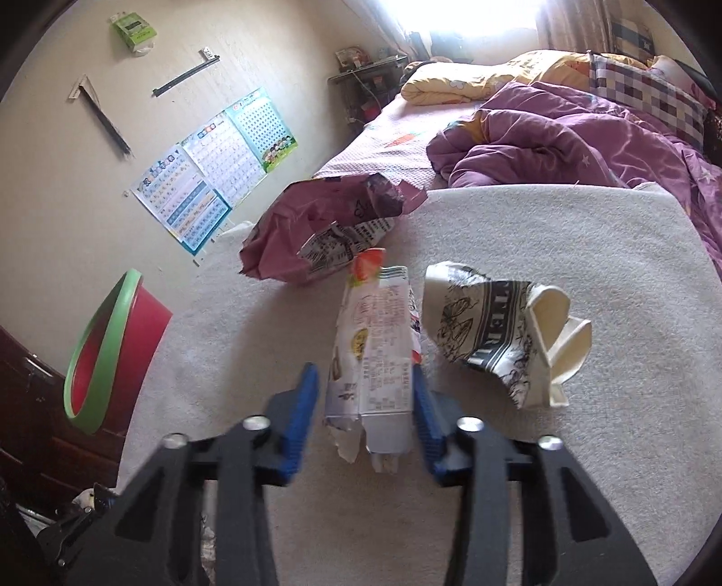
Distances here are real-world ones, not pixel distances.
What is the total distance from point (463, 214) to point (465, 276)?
9.5cm

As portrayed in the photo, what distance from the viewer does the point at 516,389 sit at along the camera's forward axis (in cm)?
9.3

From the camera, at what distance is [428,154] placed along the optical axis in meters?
0.768

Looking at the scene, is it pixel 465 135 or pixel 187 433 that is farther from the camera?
pixel 465 135

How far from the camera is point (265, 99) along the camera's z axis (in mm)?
1517

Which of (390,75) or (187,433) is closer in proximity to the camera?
(187,433)

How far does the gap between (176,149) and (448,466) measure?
177.7 centimetres

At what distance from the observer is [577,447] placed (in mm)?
86

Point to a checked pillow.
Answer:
(645, 90)

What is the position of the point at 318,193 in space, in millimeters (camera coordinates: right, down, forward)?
(-27, -69, 162)

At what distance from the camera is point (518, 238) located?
162mm

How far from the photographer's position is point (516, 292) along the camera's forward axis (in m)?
0.114

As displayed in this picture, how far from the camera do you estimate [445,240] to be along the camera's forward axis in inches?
7.27

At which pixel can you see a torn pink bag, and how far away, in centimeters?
(316, 235), 18.5 centimeters

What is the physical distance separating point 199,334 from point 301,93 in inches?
92.77

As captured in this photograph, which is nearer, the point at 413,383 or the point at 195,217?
the point at 413,383

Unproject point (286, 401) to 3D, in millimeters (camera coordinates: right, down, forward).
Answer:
(-26, 34, 90)

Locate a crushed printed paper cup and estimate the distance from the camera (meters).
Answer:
[501,329], 0.118 meters

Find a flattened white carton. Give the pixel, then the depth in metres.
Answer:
[375,356], 0.107 metres

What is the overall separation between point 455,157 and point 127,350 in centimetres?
87.9

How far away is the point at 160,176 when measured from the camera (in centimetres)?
111.0
